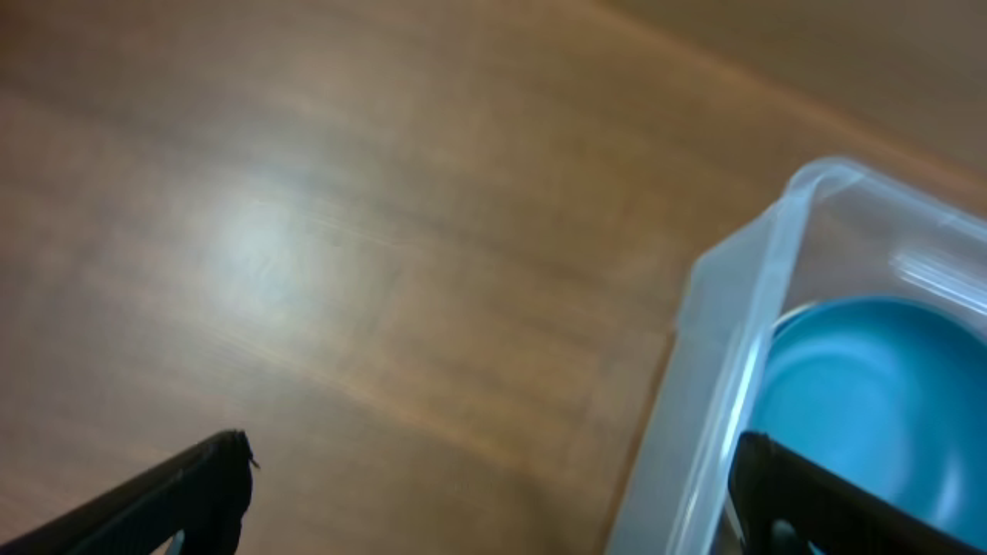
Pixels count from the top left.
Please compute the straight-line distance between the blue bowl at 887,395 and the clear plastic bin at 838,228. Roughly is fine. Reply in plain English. Around 148 mm, point to point.
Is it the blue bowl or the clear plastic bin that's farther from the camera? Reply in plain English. The blue bowl, I'd say.
